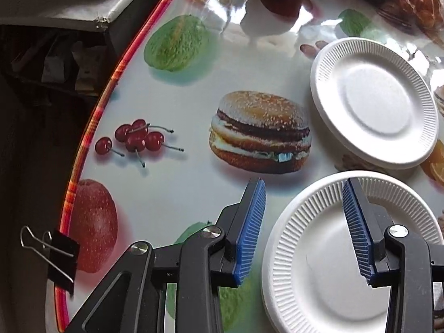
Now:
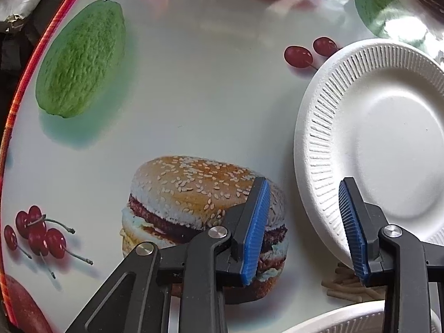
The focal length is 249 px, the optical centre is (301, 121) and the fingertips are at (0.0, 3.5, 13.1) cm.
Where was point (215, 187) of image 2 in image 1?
[269, 105]
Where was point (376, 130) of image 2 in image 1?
[357, 85]
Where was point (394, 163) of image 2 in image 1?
[371, 102]
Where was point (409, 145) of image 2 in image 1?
[380, 94]
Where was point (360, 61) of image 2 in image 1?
[343, 48]
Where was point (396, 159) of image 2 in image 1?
[372, 100]
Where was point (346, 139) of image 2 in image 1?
[339, 87]
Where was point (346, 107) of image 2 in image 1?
[337, 71]
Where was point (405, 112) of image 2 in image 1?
[375, 77]
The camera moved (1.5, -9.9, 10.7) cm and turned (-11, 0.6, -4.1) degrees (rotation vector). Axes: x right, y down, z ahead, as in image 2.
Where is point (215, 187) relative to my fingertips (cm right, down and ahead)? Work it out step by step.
Match in image 1: (269, 105)
Lens distortion: small
With the camera's turn undone = (269, 105) rotated by (11, -0.6, 4.1) degrees = (268, 53)
Parallax in y = 53 - 187 = -134 px
Pixels from centre = 53 - 121 = -68 px
Depth = (focal length * move down - pixels from centre * move ahead) / parallax = (249 * (-9.9) - (-68) * 10.7) / (-134) = (-2465.1 - (-727.6)) / (-134) = -1737.5 / (-134) = 13.0 cm
Right of the camera: about -4.8 cm
Down from the camera: about 3.7 cm
Offset = (right, down, depth) - fingertips = (-4.8, 3.7, 13.0) - (0.0, 3.5, 13.1) = (-4.8, 0.2, -0.1) cm
Between the fingers? maybe
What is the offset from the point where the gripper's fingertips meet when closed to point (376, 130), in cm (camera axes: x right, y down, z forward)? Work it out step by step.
Match in image 1: (357, 85)
Lens distortion: small
With the camera's turn undone = (357, 85) rotated by (11, -0.6, 4.1) degrees = (361, 39)
Parallax in y = 39 - 130 = -91 px
Pixels from centre = 39 - 121 = -82 px
Depth = (focal length * move down - pixels from centre * move ahead) / parallax = (249 * (-9.9) - (-82) * 10.7) / (-91) = (-2465.1 - (-877.4)) / (-91) = -1587.7 / (-91) = 17.4 cm
Right of the camera = (x - centre x) * depth / focal length = (376 - 301) * 17.4 / 249 = 5.2 cm
Down from the camera = (y - centre y) * depth / focal length = (130 - 121) * 17.4 / 249 = 0.6 cm
Offset = (right, down, depth) - fingertips = (5.2, 0.6, 17.4) - (0.0, 3.5, 13.1) = (5.2, -2.9, 4.3) cm
Between the fingers? no
